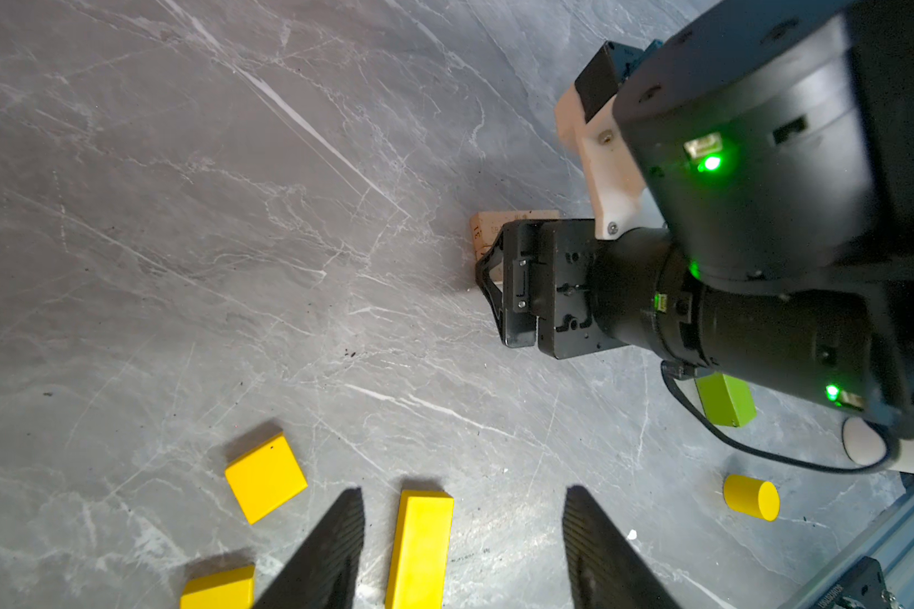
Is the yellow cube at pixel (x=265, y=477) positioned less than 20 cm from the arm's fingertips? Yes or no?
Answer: Yes
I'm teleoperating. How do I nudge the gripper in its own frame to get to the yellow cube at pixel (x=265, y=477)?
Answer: Left: 10.2 cm, down: 7.8 cm, forward: 7.4 cm
